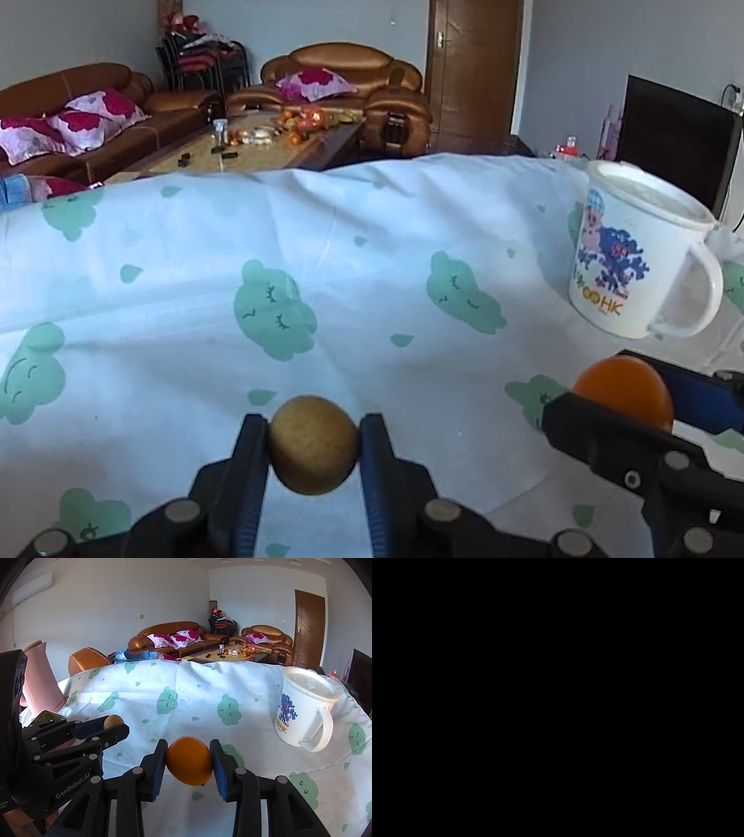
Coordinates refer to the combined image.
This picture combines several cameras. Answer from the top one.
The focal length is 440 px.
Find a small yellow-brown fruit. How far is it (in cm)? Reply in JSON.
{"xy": [313, 455], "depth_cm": 10.6}
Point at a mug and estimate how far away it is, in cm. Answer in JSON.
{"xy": [635, 256], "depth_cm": 20.7}
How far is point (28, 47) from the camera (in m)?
2.085
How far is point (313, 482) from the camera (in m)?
0.107
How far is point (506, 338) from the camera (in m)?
0.238
